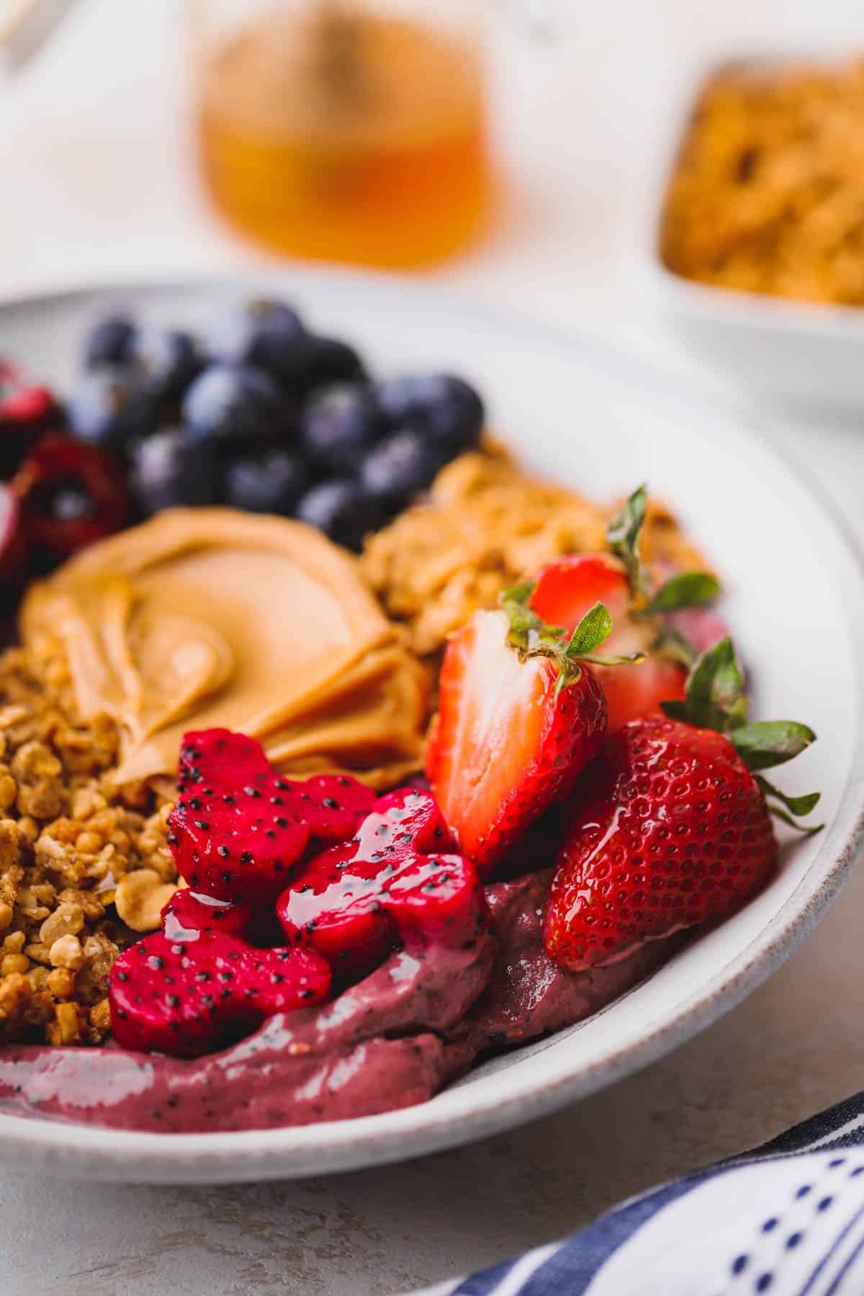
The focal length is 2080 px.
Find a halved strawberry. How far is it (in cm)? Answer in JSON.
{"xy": [509, 727], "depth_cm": 25.8}
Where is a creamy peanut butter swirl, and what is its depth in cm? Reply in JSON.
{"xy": [235, 644], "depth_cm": 29.9}
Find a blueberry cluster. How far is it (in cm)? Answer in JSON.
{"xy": [266, 421], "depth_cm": 32.9}
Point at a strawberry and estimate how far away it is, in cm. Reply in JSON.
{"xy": [671, 822], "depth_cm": 25.2}
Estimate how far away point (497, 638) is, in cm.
26.6
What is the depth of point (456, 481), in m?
0.322
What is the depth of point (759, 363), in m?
0.365
